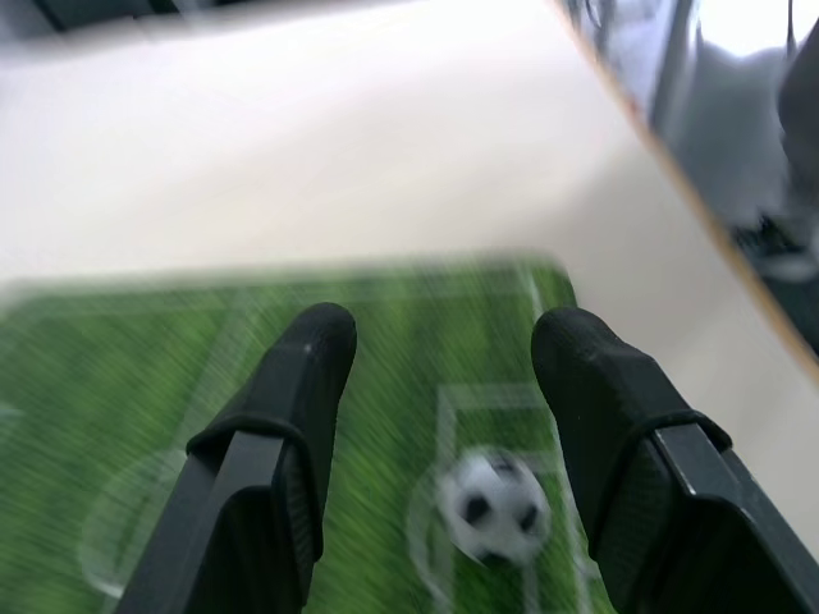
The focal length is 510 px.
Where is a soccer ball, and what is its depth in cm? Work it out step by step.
Pixel: (502, 525)
Opposite edges: (452, 469), (538, 550)
Apparent size = √((538 − 452)² + (550 − 469)²) = 118 px
Actual size ≈ 3.1 cm
Distance = focal length × actual size / apparent size = 510 × 3.1 / 118 = 13.4 cm
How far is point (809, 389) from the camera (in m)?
0.148
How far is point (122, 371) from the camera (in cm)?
21.0
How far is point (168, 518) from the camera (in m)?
0.063
